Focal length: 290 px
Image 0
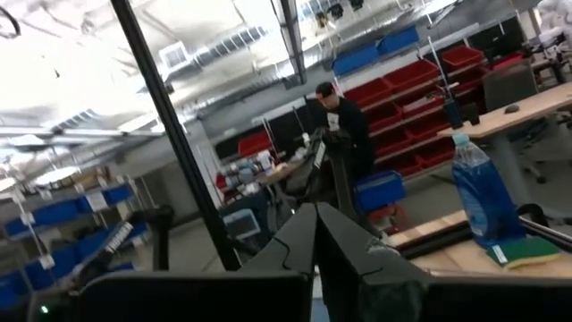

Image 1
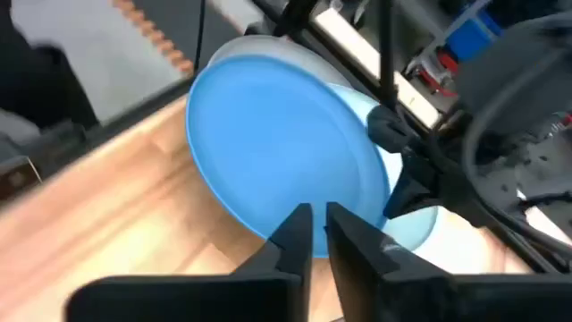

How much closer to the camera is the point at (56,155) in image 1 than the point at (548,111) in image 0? 5.1 ft
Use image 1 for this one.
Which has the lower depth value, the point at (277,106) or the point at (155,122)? the point at (155,122)
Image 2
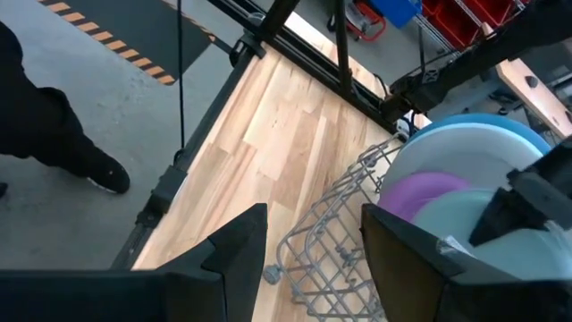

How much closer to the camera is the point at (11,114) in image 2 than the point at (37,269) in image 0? 7.6 ft
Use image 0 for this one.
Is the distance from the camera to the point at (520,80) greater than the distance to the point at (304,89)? no
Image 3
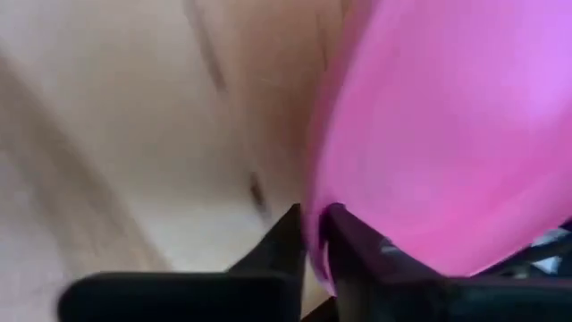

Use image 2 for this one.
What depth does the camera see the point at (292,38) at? 2.2 ft
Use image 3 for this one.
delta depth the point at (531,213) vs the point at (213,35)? 0.3 ft
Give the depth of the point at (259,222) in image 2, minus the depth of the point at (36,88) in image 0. -9.8 ft
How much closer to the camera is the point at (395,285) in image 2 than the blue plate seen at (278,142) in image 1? 0.8 ft
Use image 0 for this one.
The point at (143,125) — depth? 14.0 ft
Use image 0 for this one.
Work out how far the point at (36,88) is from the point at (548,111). 14.9 ft
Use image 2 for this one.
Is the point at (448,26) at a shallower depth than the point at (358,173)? no
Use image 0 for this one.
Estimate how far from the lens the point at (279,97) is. 14.6 ft
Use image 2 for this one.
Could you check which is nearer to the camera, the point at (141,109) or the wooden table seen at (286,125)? the wooden table seen at (286,125)
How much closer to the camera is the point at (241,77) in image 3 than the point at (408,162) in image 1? 0.6 ft
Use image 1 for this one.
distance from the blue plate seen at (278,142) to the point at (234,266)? 0.5 ft
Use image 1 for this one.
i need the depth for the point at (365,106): 1.4 ft
